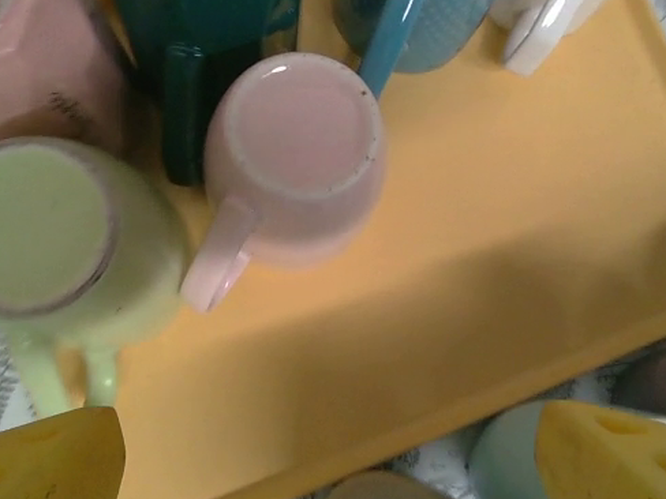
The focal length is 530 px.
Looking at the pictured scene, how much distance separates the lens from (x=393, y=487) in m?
0.21

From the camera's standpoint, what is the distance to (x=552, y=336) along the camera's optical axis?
0.931ft

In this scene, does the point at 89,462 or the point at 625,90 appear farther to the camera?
the point at 625,90

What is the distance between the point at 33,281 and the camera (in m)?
0.16

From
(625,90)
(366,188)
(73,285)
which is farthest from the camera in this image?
(625,90)

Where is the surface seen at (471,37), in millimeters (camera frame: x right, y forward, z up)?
(74, 283, 114)

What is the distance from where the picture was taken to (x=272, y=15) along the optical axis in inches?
7.80

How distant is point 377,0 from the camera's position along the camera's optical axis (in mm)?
246

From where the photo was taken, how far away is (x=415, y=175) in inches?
11.29

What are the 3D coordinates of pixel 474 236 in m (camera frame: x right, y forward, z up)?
(0.075, 0.286, 0.007)

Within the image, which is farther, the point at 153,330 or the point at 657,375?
the point at 657,375

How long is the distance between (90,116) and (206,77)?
51 mm

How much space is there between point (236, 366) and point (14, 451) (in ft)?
0.63

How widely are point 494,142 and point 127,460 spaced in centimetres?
24.9

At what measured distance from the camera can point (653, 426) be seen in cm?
8.0

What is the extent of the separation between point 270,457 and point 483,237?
156mm

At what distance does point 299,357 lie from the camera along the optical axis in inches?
10.49

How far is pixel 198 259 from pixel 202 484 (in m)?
0.12

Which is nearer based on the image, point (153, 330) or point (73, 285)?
point (73, 285)

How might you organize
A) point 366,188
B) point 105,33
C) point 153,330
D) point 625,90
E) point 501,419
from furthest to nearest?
point 625,90, point 501,419, point 153,330, point 105,33, point 366,188

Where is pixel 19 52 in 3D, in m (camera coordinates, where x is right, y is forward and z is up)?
(-0.101, 0.166, 0.064)

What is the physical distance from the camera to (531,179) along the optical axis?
29.5cm

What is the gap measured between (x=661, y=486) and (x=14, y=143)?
0.18 meters
